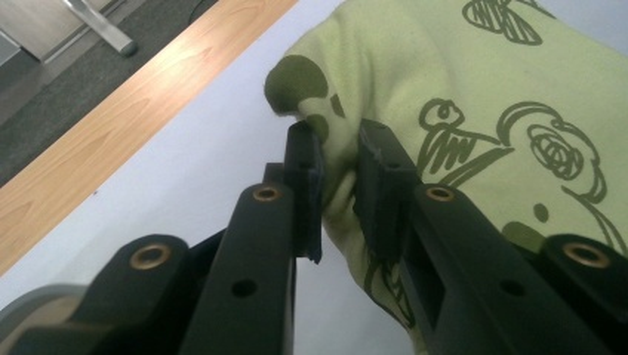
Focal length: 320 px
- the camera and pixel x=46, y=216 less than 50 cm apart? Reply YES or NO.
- YES
